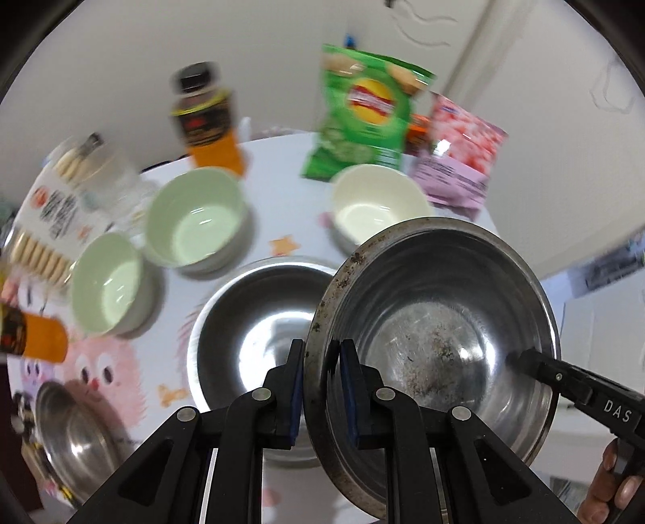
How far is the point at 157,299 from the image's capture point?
0.796 feet

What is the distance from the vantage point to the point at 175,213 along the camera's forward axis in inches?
9.82

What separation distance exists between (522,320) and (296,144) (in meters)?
0.35

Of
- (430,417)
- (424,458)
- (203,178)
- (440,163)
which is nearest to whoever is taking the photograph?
(424,458)

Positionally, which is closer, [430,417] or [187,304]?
[430,417]

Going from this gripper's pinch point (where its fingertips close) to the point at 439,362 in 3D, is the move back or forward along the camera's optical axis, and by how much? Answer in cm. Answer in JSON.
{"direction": "forward", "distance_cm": 3.5}

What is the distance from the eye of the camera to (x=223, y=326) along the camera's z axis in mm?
215

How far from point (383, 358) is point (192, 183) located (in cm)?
26.1

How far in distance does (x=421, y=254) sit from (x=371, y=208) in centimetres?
17.0

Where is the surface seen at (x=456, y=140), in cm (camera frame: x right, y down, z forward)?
(17.2, -18.5, 25.2)

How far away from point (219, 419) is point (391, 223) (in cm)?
28.7

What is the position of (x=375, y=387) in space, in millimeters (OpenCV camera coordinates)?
(20, 40, 89)

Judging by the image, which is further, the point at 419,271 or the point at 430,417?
the point at 419,271

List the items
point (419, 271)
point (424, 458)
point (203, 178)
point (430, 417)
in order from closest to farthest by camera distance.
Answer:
1. point (424, 458)
2. point (430, 417)
3. point (419, 271)
4. point (203, 178)

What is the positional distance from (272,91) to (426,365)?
3.113 ft

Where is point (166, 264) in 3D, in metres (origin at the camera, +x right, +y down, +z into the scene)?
(-0.154, -0.018, 0.208)

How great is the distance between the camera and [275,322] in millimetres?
251

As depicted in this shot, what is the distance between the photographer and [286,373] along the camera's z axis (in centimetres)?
9.8

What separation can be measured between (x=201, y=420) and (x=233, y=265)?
0.22 meters

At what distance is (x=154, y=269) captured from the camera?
0.825 ft

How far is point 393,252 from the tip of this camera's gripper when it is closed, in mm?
67

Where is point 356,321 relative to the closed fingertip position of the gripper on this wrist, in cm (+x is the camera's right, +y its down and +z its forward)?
(2.0, -1.1, 2.0)

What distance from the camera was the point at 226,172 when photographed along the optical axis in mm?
227

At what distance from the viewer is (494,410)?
142mm

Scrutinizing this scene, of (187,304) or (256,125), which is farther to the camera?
(256,125)

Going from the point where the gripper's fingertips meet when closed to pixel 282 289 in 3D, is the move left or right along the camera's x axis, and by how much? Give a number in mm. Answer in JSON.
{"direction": "left", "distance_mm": 39}

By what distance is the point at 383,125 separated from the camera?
0.24m
